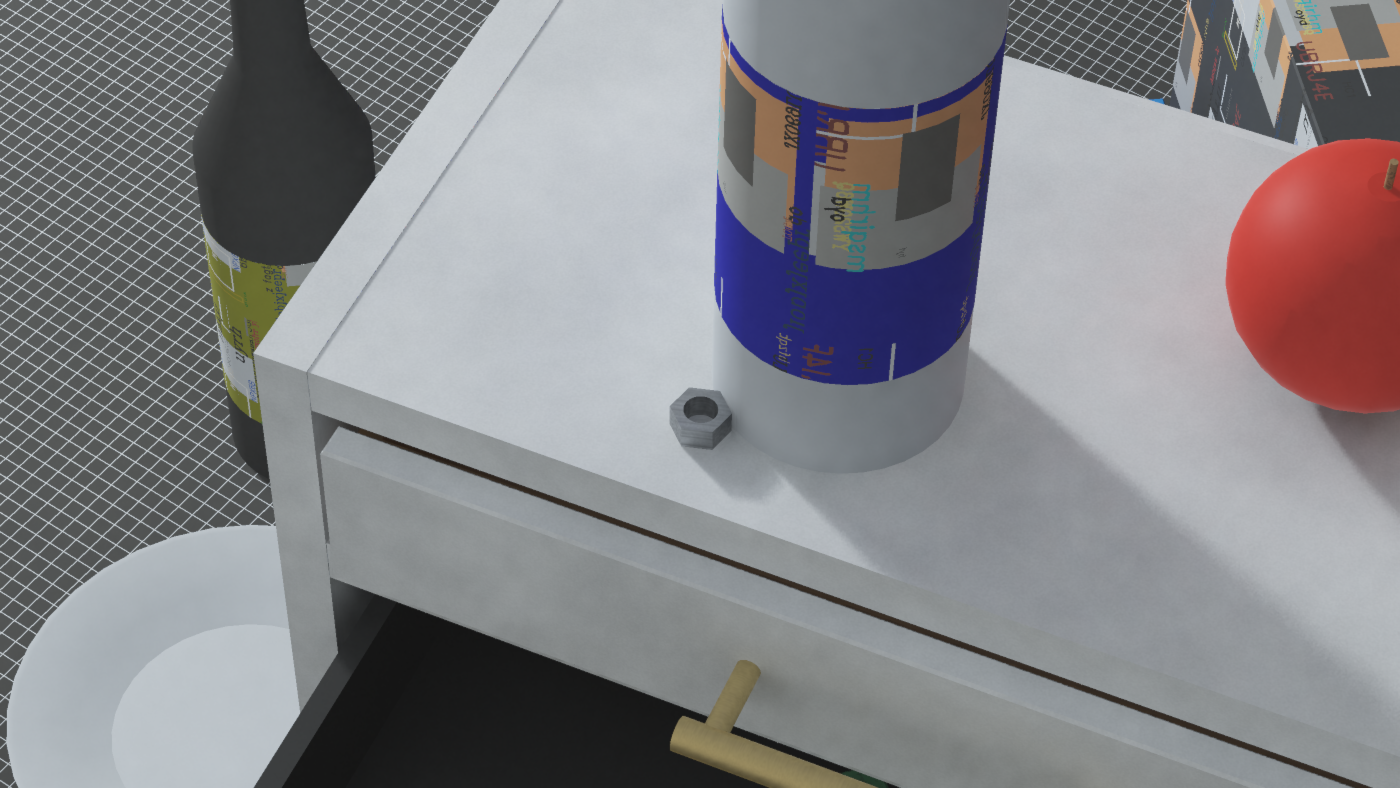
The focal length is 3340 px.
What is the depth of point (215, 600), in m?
1.477
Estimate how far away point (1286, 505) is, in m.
0.975
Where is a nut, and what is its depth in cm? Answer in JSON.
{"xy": [700, 406], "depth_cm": 99.0}
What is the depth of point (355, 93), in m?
1.697
